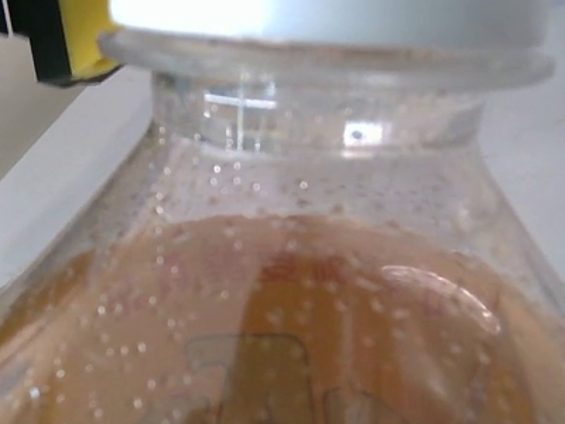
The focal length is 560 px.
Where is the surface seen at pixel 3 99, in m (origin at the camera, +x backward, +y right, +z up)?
(-0.679, -0.345, 0.139)

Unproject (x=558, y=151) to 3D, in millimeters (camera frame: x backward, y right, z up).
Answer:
(-354, 171, 37)

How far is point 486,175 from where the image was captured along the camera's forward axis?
1.198ft

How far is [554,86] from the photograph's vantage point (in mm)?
381

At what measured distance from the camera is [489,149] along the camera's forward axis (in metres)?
0.375

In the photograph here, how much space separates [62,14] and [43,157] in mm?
450

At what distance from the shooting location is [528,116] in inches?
14.82

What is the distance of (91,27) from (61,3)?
0.60 inches

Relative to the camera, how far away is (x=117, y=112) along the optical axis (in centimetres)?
60.5

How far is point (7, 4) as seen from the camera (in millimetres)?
220

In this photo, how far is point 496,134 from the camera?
1.246 feet

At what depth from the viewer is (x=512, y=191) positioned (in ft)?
1.153

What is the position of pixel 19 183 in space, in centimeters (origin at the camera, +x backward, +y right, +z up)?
(-61.8, -29.9, 3.3)

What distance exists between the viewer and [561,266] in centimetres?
31.4
